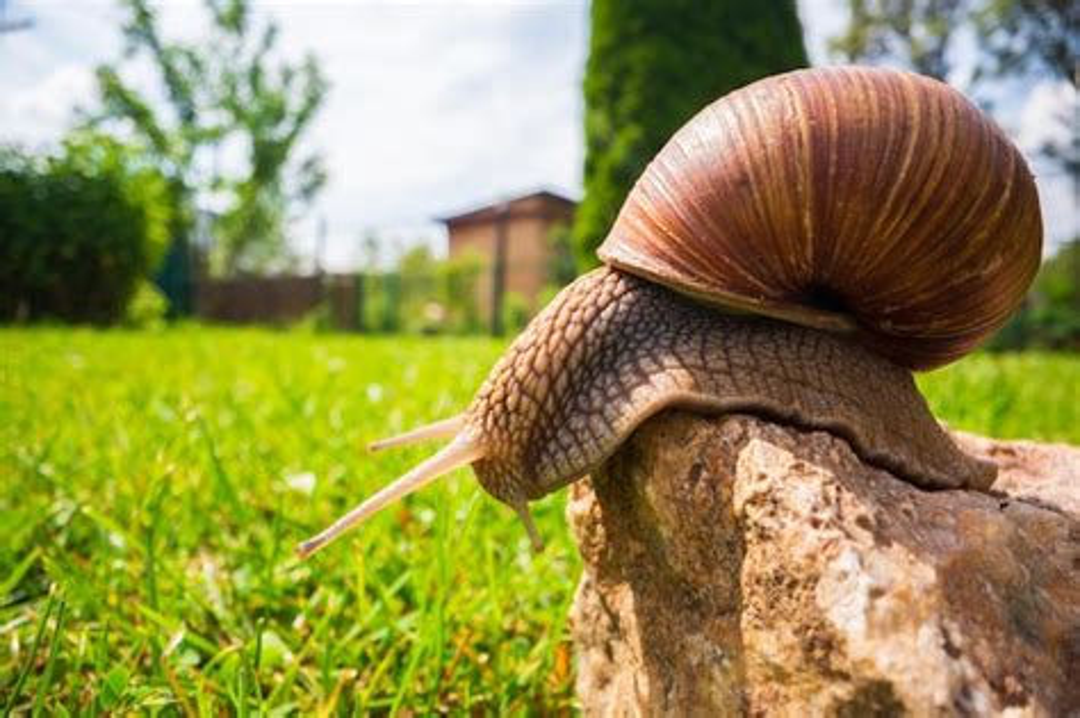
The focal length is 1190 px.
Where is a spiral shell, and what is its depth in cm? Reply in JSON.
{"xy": [841, 210], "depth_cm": 11.9}
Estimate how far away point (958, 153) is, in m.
0.119
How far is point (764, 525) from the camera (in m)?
0.115
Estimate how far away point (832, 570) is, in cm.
11.3
